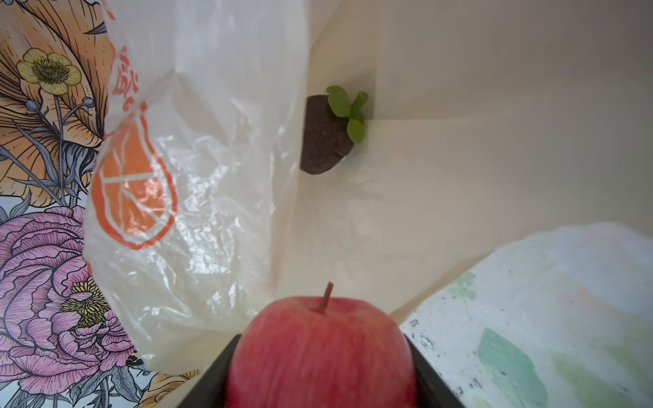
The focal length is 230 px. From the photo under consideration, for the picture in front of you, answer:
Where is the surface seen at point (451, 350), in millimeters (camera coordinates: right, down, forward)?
(98, 93, 170)

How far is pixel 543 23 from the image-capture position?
0.099 metres

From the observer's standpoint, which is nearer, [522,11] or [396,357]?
[396,357]

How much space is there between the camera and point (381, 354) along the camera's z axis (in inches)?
2.56

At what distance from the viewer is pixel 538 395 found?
131 mm

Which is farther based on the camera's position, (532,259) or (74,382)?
(74,382)

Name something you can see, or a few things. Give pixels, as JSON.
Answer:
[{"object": "pink-red apple", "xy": [320, 349]}]

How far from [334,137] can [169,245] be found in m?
0.126

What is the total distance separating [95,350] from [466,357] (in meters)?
0.662

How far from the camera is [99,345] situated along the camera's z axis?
0.469 meters

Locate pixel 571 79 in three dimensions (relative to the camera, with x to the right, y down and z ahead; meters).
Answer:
(0.105, -0.054, 0.096)

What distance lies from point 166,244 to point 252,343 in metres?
0.061

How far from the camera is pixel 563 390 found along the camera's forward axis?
0.121 m

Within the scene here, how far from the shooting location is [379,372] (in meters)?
0.062

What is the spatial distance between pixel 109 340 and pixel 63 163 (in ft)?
1.113

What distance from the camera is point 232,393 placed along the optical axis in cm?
6.3

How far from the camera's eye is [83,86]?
1.243 feet

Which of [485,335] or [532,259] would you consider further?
[485,335]
